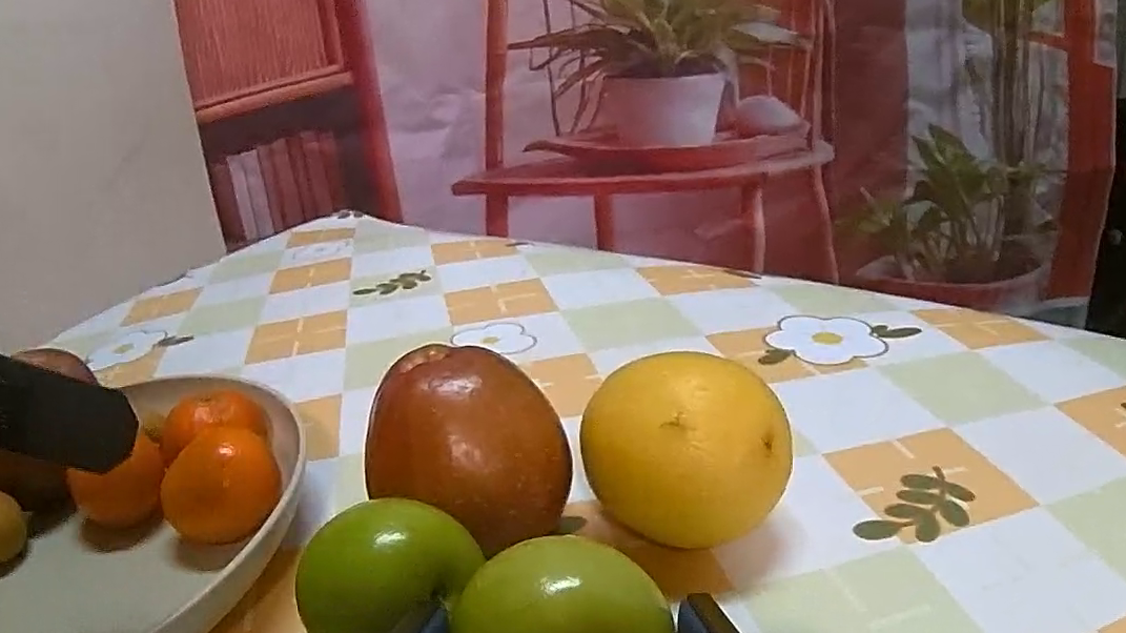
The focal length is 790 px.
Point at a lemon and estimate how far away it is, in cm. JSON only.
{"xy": [683, 434], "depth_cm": 19.4}
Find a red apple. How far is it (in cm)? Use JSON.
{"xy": [462, 434], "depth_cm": 20.5}
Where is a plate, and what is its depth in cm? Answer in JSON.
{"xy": [94, 600], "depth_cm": 21.8}
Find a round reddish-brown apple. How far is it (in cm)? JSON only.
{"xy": [35, 483], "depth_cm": 24.9}
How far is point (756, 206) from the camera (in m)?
0.908
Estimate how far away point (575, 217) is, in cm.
88.9
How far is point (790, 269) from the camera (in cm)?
95.7
